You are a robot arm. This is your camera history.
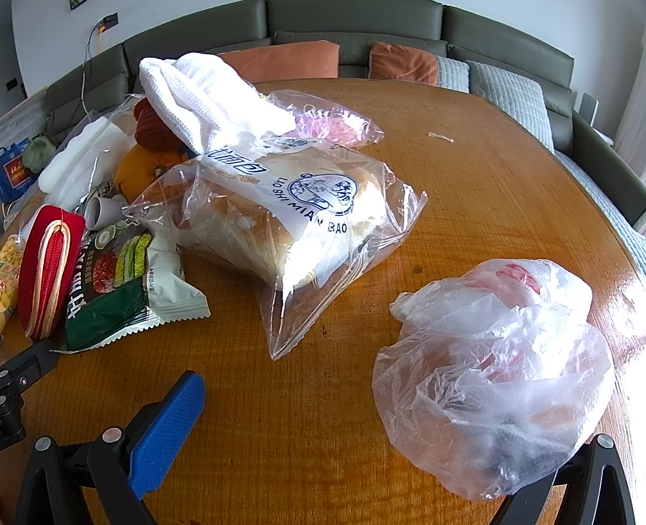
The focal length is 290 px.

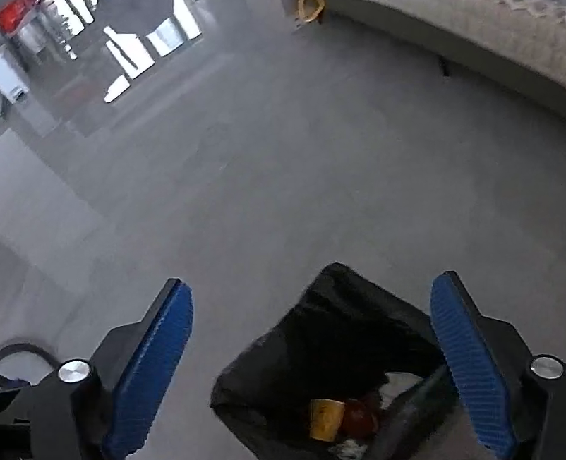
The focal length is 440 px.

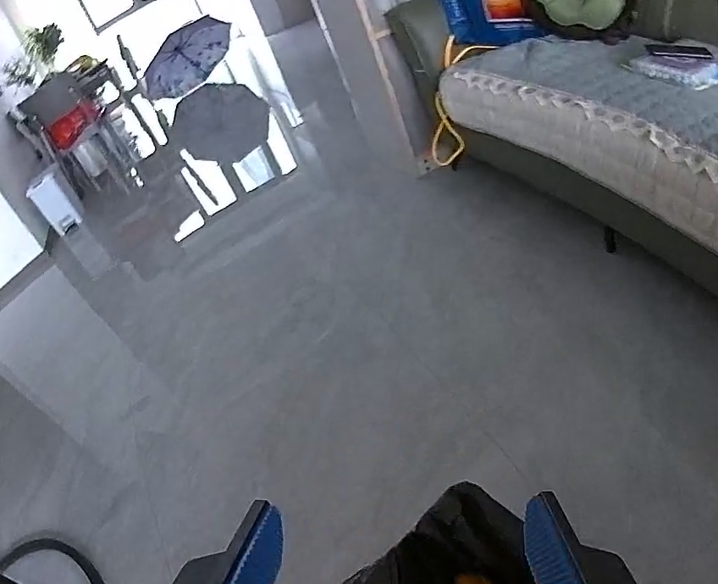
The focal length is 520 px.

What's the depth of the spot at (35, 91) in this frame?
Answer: 110.9 inches
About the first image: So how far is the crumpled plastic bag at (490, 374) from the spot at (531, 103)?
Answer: 51.3 inches
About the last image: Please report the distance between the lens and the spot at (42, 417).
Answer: 61.2 inches
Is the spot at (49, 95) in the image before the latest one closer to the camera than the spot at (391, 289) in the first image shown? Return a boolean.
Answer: false
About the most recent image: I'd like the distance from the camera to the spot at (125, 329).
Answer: 68.4 inches
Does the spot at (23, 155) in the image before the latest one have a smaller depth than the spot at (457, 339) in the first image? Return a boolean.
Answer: false
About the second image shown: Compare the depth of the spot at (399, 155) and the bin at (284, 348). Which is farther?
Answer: the spot at (399, 155)
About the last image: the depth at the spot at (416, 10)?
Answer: 52.1 inches
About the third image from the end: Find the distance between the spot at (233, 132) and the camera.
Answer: 4.9 inches
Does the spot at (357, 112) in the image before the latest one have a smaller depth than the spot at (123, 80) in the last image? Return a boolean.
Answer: true
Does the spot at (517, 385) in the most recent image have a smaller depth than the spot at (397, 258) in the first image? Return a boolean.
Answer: false
